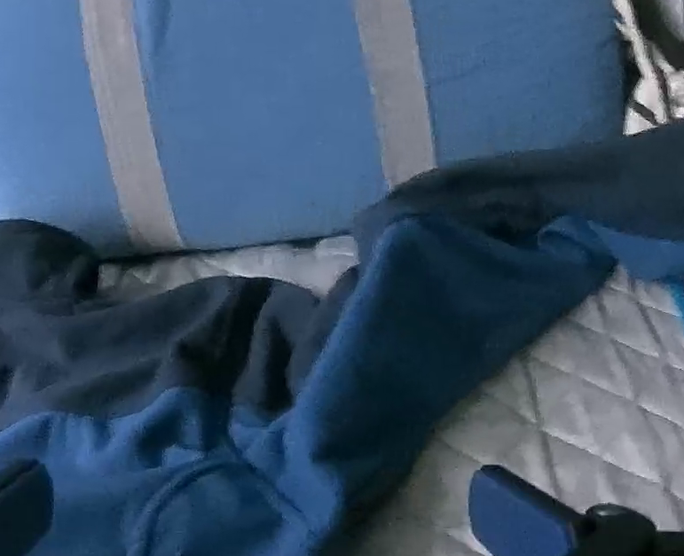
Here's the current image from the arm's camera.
Question: Depth reading at pixel (16, 503)?
A: 47.6 cm
B: 21.9 cm
C: 10.1 cm
Answer: C

Question: How far from the camera would you say pixel (471, 212) is?
A: 47.3 cm
B: 13.6 cm
C: 88.2 cm
D: 25.3 cm
Answer: A

Question: Using depth, how far is pixel (471, 212) from pixel (16, 503)?
A: 41.0 cm
B: 19.0 cm
Answer: A

Question: If I'm looking through this camera, how far away is pixel (546, 349)?
A: 73.4 cm
B: 41.5 cm
Answer: B

Question: How far off is pixel (91, 12) from whoever took this picture?
A: 47.3 cm
B: 168.0 cm
C: 89.2 cm
Answer: A

Question: what depth is pixel (95, 142) at
A: 159.9 cm
B: 50.9 cm
C: 28.7 cm
D: 90.2 cm
Answer: B

